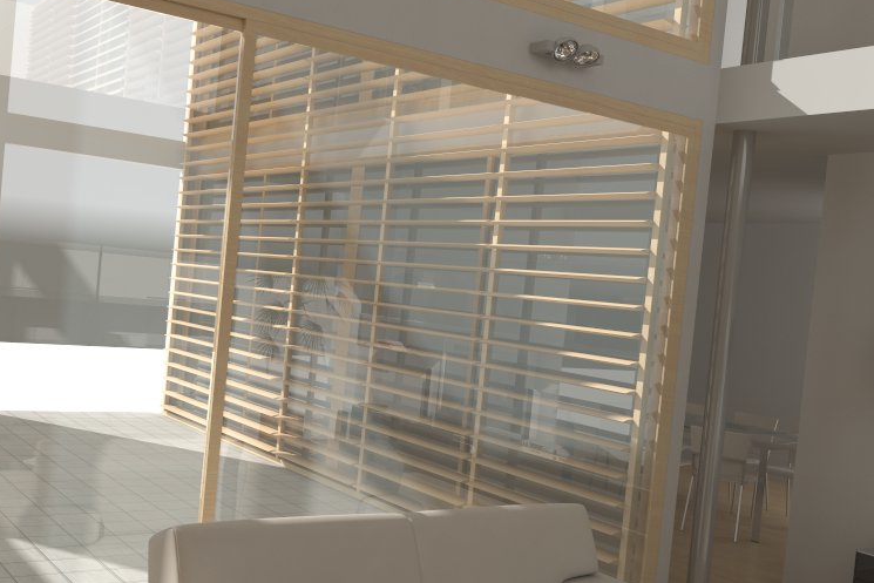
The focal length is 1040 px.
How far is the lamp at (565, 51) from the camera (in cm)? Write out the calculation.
Edge pixels: (530, 45), (602, 57)
True size ≈ 34.6 cm
Apparent size = √((602 - 530)² + (57 - 45)²) = 73 px
Distance = focal length × true size / apparent size = 1040 × 34.6 / 73 = 492.9 cm
